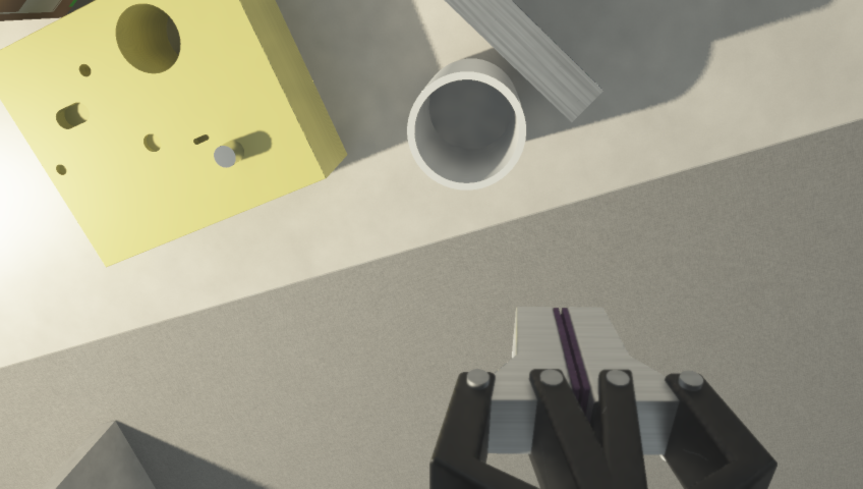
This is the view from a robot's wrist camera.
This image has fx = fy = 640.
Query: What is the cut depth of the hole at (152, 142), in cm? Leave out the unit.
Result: 0.5
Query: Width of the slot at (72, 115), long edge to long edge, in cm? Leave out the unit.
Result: 1.5
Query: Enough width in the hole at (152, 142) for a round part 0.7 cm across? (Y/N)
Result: Y
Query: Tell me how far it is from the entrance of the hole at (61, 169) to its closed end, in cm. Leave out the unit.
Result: 0.4
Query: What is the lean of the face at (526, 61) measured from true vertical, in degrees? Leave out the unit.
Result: 90
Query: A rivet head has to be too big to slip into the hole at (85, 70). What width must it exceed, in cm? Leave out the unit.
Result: 0.9
